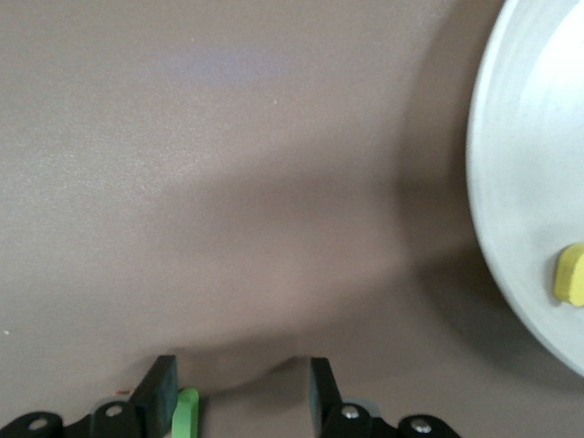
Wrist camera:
Q1. State the lateral offset of the beige plate at pixel column 526, row 197 with respect to the gripper tips. Report lengths in meters. Tell me briefly.
A1. Maybe 0.109 m right.

Q2. Is the gripper currently to the right of the yellow letter at pixel column 569, row 273, so that it must move left? Answer yes or no.
A2. No.

Q3. How far up or down in the gripper frame must the TCP shift to be aligned with the yellow letter at pixel column 569, row 273, in meters? Tell me briefly.
A3. Estimate: 0.048 m up.

